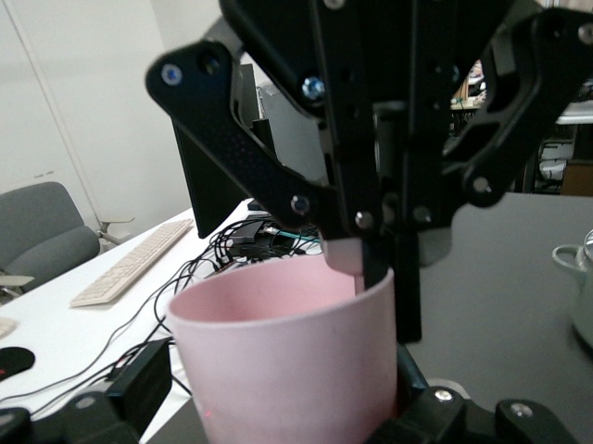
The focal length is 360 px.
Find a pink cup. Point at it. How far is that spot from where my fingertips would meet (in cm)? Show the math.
Where the fingertips would meet: pixel (276, 361), depth ≈ 16.4 cm
Pink cup: pixel (287, 353), depth ≈ 9.2 cm
Forward = object depth − fingertip depth = 9.2 − 16.4 = -7.2 cm
Right of the fingertips ≈ 0.7 cm
Down from the fingertips ≈ -2.9 cm
Straight-line distance = √(forward² + right² + down²) = √((-7.2)² + 0.7² + (-2.9)²) = 7.8 cm
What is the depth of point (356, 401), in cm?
10.1
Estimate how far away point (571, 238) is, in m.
0.782
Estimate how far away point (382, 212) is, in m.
0.107
